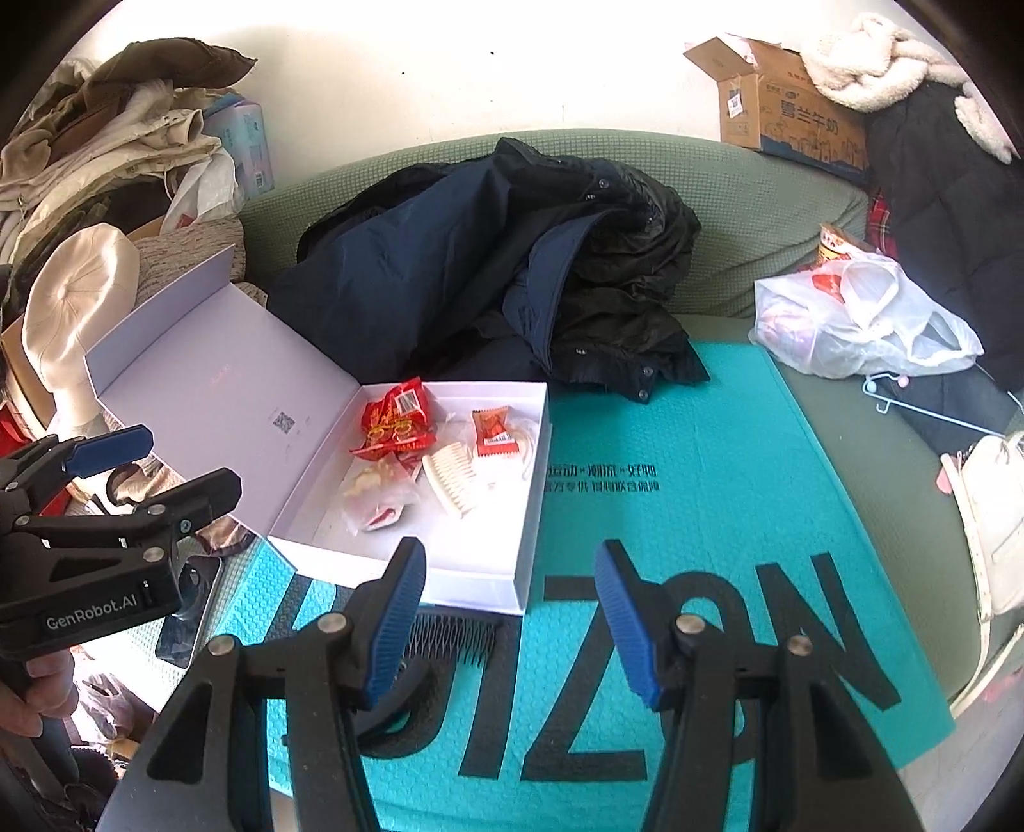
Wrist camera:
- Depth reading at the cream comb?
- Roughly 15.4 inches.
- Would you mind estimating how wide the cream comb is?
- Roughly 1.7 inches.
